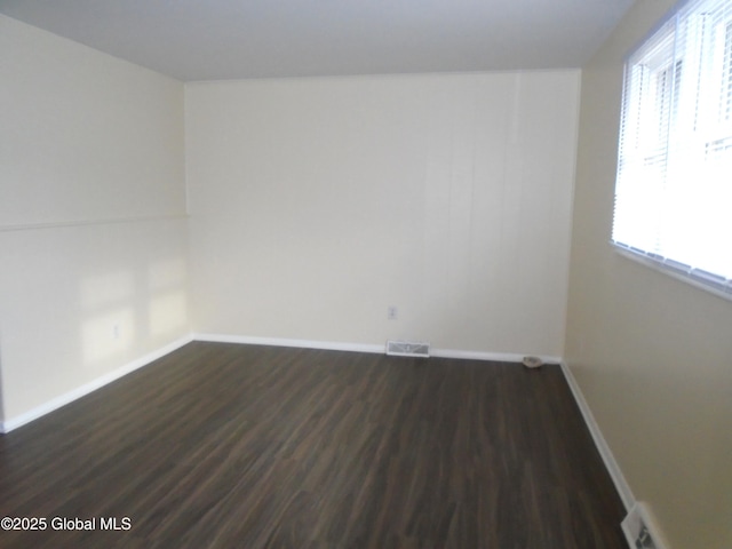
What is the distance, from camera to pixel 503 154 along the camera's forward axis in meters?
4.17

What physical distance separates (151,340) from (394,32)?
3104 mm

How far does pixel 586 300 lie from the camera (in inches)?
136

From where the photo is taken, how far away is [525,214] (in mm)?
4199

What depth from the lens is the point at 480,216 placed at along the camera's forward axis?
4.26m

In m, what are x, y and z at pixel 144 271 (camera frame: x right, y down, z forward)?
(-1.83, -0.02, 4.17)

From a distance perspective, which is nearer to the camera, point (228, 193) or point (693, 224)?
point (693, 224)

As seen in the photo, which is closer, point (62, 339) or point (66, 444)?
point (66, 444)

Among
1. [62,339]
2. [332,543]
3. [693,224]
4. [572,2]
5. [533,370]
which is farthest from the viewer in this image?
[533,370]

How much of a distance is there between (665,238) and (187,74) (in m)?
3.92

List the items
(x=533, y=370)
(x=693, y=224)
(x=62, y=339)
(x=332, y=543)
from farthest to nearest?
(x=533, y=370) > (x=62, y=339) > (x=332, y=543) > (x=693, y=224)

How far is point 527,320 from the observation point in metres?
4.31

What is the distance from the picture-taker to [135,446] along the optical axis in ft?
9.29

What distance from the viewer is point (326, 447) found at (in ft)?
9.34

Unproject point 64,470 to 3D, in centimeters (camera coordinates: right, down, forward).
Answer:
(-153, 100, 257)

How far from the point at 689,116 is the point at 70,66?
11.7 ft

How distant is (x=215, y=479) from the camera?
2.51m

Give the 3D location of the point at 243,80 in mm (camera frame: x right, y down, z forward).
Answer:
(-1104, -1740, 4531)

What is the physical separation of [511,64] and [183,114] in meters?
2.92

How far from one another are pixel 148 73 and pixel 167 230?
4.25 feet

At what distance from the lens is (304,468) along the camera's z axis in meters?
2.63

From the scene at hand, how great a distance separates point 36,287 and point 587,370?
353 centimetres

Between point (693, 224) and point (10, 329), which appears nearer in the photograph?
point (693, 224)
